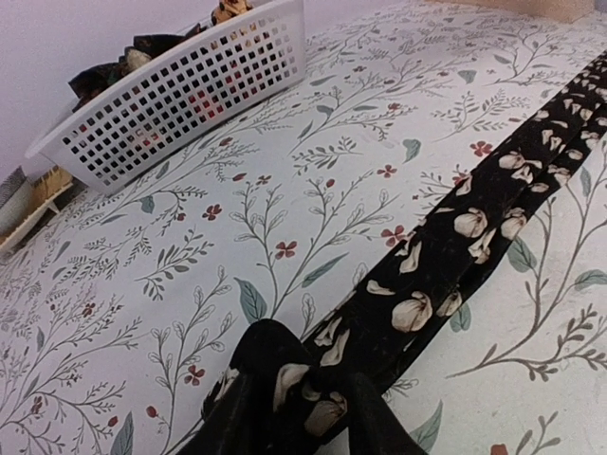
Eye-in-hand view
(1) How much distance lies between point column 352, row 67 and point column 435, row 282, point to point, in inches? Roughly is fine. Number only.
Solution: 12
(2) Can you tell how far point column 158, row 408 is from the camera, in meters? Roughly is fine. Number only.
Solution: 0.14
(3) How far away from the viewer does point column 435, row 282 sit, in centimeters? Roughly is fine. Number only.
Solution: 13
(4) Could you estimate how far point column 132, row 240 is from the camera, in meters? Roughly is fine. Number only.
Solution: 0.25
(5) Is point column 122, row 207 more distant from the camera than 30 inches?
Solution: Nope
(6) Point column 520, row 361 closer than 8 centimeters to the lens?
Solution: Nope
